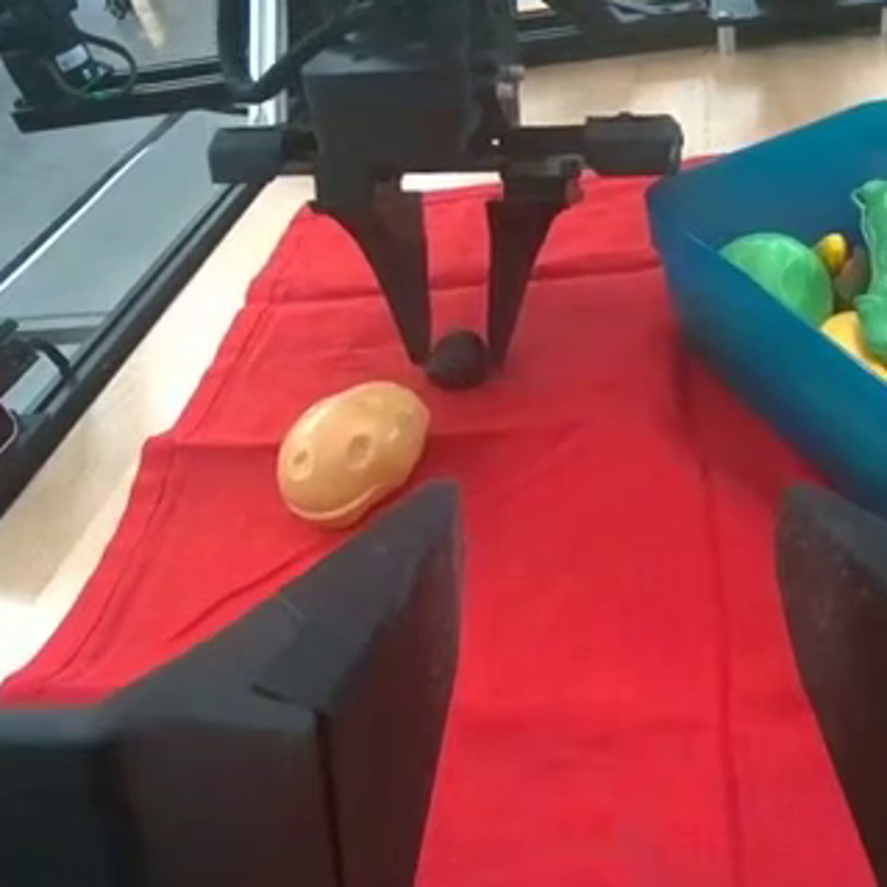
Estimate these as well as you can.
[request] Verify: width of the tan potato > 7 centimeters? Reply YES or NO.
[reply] NO.
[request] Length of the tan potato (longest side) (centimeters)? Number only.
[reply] 5.9
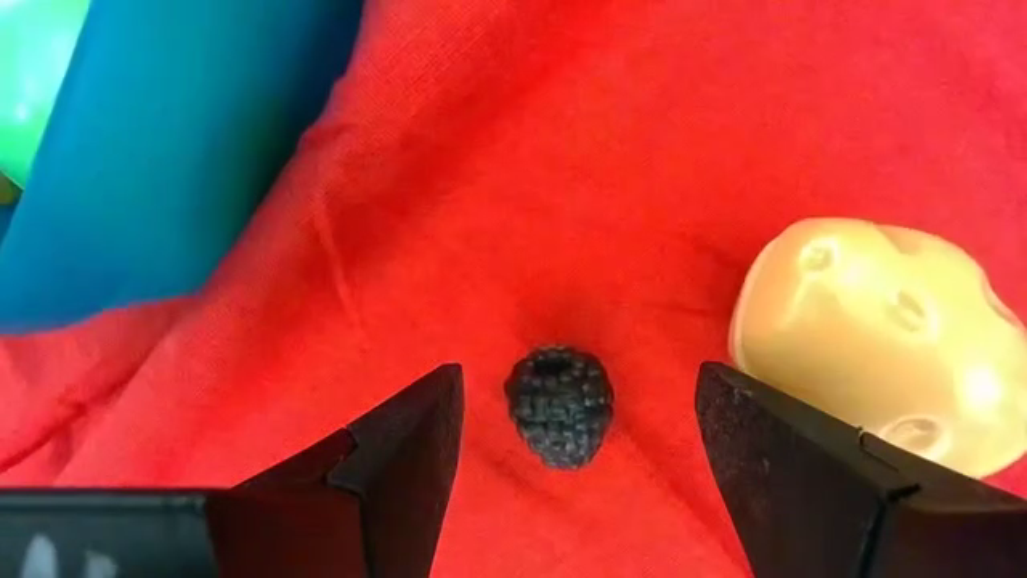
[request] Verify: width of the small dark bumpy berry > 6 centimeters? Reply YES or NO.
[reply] NO.
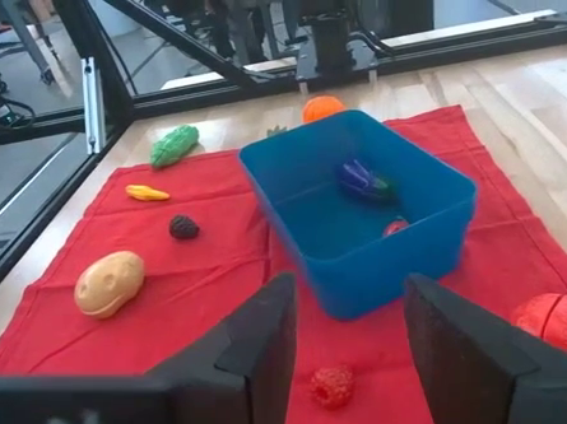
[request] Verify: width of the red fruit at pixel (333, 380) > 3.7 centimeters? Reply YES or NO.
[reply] NO.
